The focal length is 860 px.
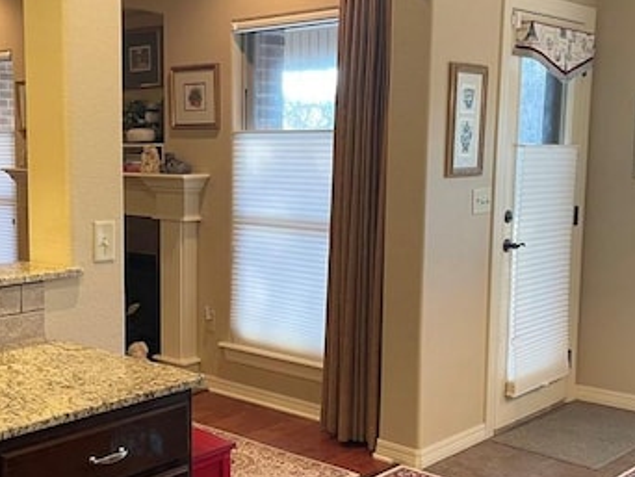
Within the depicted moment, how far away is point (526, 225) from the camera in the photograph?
4512 mm

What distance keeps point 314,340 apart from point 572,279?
155 cm

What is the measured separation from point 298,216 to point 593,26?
1.95 meters

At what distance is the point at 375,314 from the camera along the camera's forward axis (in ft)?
13.2

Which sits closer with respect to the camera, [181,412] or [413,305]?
[181,412]

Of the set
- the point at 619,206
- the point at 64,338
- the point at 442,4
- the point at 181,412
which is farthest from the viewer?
the point at 619,206

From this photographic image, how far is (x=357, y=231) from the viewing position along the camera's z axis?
4.10 metres

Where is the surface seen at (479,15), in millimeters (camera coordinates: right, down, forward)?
(728, -1009, 3993)

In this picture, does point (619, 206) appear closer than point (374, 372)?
No

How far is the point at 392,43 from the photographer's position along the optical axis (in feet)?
12.6

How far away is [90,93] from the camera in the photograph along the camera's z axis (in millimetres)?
2355

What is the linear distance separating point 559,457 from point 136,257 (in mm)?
2771

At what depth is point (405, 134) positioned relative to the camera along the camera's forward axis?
3.81m

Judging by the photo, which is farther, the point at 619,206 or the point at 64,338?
the point at 619,206

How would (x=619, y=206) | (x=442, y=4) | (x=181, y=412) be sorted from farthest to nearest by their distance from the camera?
(x=619, y=206) > (x=442, y=4) > (x=181, y=412)

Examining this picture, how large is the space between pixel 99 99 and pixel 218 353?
9.34 ft

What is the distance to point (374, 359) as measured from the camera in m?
4.04

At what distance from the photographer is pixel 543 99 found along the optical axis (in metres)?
4.65

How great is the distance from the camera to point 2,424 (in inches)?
63.6

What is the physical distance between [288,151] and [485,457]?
5.95ft

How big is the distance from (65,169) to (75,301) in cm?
37

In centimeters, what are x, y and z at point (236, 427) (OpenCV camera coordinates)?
(-42, 98, 440)

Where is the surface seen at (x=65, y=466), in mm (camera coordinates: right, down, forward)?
(-517, 470, 1714)
